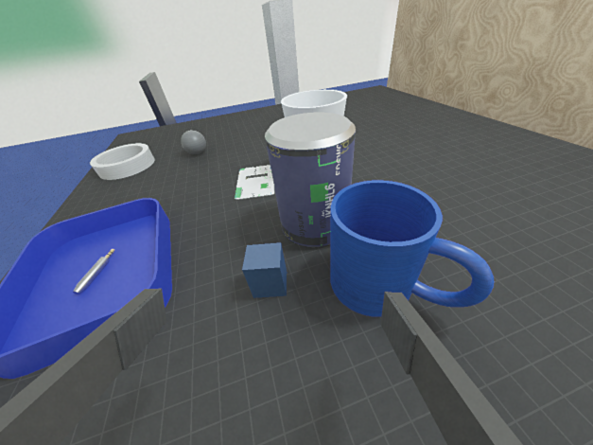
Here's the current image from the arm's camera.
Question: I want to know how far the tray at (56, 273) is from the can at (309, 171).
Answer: 28.0 cm

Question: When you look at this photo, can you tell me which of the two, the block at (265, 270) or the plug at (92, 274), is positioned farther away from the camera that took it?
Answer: the plug

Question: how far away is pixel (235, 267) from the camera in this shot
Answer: 22.6 cm

